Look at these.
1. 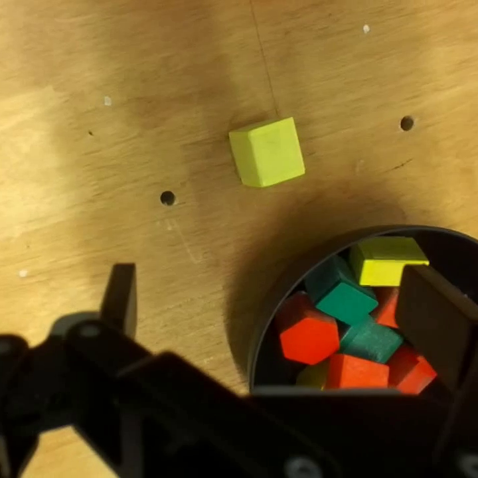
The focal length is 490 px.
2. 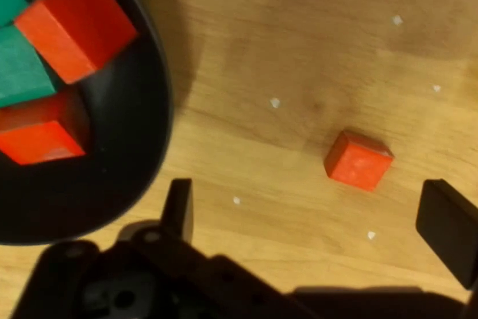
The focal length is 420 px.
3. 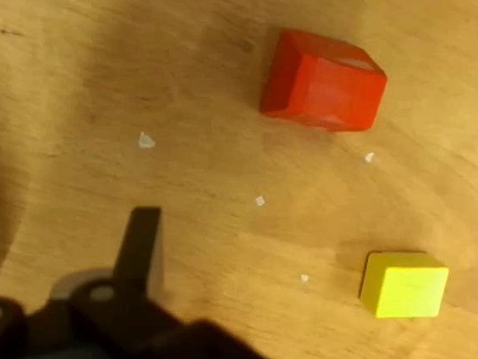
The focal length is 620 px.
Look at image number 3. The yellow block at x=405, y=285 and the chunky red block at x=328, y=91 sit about 0.116 m from each other.
